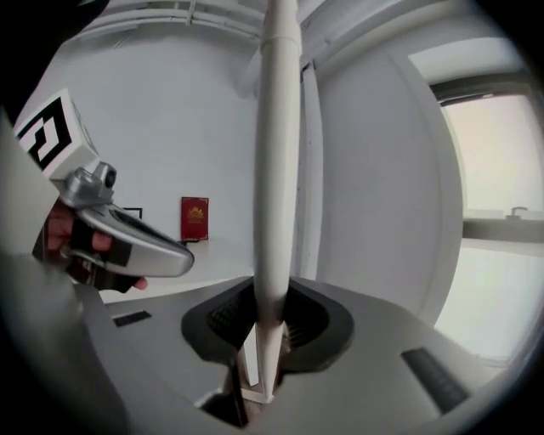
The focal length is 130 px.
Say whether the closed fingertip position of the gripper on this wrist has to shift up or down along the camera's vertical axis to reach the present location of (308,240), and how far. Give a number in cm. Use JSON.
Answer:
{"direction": "down", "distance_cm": 7.5}

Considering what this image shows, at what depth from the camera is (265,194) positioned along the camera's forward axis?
62mm

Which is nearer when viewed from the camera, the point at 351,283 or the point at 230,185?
the point at 351,283

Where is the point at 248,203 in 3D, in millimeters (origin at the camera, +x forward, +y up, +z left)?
(972, 91, 184)

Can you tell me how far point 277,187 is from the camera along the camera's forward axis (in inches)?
2.38

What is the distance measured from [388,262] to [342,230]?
30.6 centimetres

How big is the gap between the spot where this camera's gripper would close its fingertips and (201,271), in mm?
348

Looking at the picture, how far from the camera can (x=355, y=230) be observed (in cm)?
63.0

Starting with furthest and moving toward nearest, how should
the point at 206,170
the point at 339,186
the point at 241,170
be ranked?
the point at 241,170, the point at 206,170, the point at 339,186

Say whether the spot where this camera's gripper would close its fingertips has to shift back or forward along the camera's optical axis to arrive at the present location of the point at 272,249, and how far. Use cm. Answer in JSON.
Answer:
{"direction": "back", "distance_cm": 3.9}

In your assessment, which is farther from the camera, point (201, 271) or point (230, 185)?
point (230, 185)

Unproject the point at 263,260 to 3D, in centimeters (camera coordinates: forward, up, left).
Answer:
(7.1, -2.6, 0.5)

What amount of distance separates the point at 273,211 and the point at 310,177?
62.0 cm

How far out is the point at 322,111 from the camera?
2.540 feet

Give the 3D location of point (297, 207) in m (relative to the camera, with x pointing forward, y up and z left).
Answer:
(0.724, 0.044, -0.145)

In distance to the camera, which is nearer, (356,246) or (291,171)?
(291,171)

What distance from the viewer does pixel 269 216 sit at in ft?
0.209

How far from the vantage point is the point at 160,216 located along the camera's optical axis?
67.0 cm

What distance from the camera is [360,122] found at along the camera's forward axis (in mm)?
550

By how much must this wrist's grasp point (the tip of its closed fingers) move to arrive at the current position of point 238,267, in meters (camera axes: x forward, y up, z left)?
(0.314, -0.127, 0.112)

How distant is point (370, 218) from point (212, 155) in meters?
1.060

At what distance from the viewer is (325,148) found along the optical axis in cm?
78.7

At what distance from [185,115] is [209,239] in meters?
0.922

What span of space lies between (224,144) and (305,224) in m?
0.811

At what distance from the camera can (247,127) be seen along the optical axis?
3.061 feet

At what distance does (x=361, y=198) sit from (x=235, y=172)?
842 millimetres

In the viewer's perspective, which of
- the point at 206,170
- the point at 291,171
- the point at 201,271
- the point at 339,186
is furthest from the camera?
the point at 206,170
